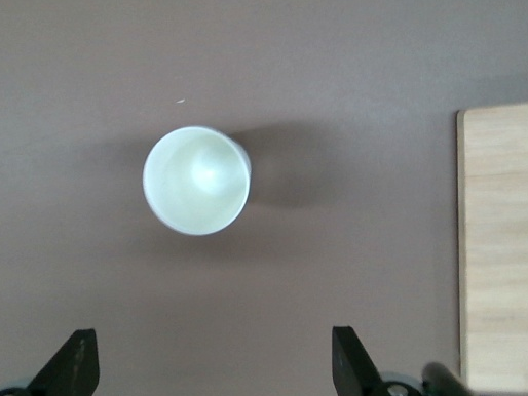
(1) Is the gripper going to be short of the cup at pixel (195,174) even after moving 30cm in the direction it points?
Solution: No.
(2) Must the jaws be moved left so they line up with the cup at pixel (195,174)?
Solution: Yes.
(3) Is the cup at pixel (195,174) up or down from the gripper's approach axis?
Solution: Up.
